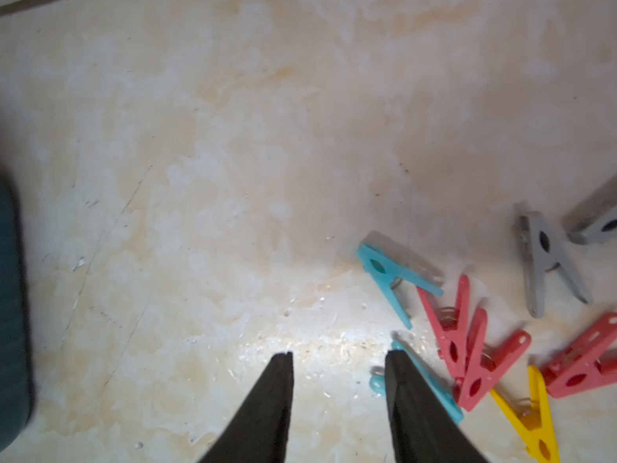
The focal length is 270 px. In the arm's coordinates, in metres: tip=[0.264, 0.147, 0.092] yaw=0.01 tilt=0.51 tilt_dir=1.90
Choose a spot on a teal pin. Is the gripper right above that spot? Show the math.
Teal pin: pixel (392, 276)
Spot straight below the gripper: (364, 307)
Error right in the image ~ 0.017 m
Error up in the image ~ 0.022 m
Image right, in the arm's axes = (cos(yaw), sin(yaw)) = (cos(0.01), sin(0.01)) = (1.000, 0.010)
Image up, in the arm's axes = (-sin(yaw), cos(yaw)) = (-0.010, 1.000)
Move = error right * image right + error up * image up = 0.017 * (1.000, 0.010) + 0.022 * (-0.010, 1.000) = (0.017, 0.022) m
Target = tip + move = (0.264, 0.147) + (0.017, 0.022) = (0.281, 0.169) m
Distance to move = sqrt(0.017**2 + 0.022**2) = 0.028 m
Lined up (within 0.02 m)? 0.028 >= 0.02, so no
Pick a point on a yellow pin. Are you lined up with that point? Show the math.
Yellow pin: pixel (532, 416)
Spot straight below the gripper: (364, 307)
Error right in the image ~ 0.100 m
Error up in the image ~ -0.054 m
Image right, in the arm's axes = (cos(yaw), sin(yaw)) = (cos(0.01), sin(0.01)) = (1.000, 0.010)
Image up, in the arm's axes = (-sin(yaw), cos(yaw)) = (-0.010, 1.000)
Move = error right * image right + error up * image up = 0.100 * (1.000, 0.010) + (-0.054) * (-0.010, 1.000) = (0.101, -0.053) m
Target = tip + move = (0.264, 0.147) + (0.101, -0.053) = (0.365, 0.094) m
Distance to move = sqrt(0.101**2 + (-0.053)**2) = 0.114 m
Lined up (within 0.02 m)? 0.114 >= 0.02, so no
